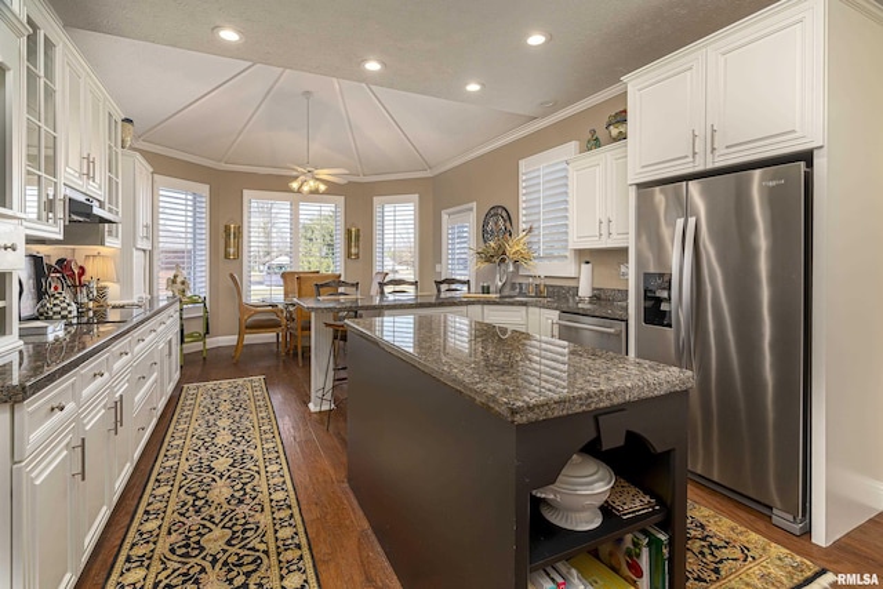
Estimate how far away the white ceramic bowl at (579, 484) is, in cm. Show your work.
Edge pixels: (554, 505), (602, 461)
True size ~ 16.6 cm
Size in the image = sqrt((602 - 554)**2 + (505 - 461)**2) = 65 px
Focal length ~ 440 px
Depth = focal length * true size / size in the image = 440 * 16.6 / 65 = 112.4 cm
